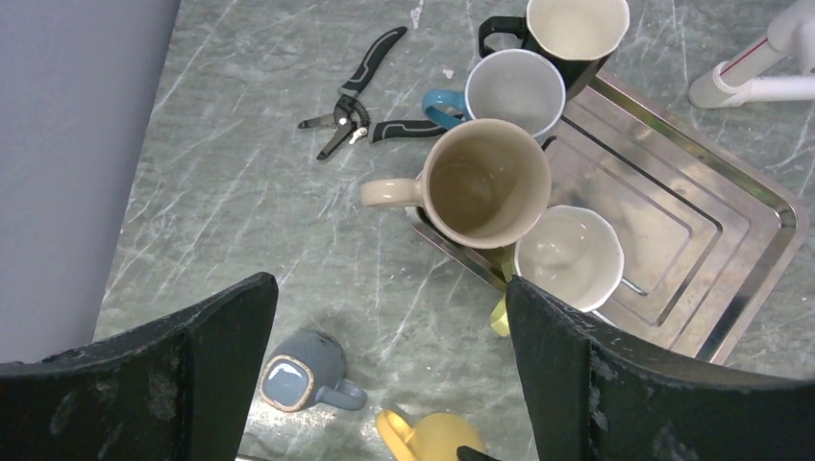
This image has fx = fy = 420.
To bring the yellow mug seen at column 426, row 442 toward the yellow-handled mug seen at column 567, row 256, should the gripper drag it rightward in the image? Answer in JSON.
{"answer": "yes"}
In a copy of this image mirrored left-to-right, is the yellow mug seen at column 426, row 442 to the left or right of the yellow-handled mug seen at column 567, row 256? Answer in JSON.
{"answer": "right"}
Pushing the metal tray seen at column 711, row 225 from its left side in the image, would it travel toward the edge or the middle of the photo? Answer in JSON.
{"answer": "the edge"}
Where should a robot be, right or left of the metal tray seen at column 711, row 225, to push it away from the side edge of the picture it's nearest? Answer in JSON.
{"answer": "right"}
